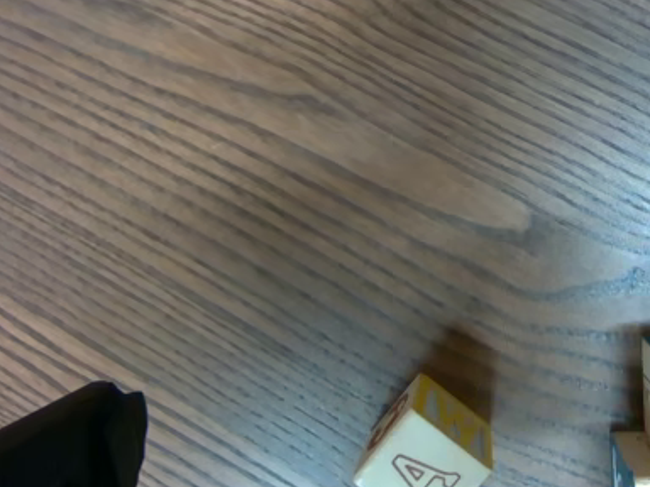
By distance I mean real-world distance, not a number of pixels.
Q1. Distance of pixel <342, 117> relative to pixel <616, 261>? Round it.
A1. Roughly 10 cm in a straight line.

Q2. How much distance separates the camera from pixel <354, 381>? Round it.
A2. Its depth is about 19 cm.

Q3. Give the 3D distance separating pixel <647, 359> and pixel <273, 31>. Round it.
A3. Roughly 16 cm.

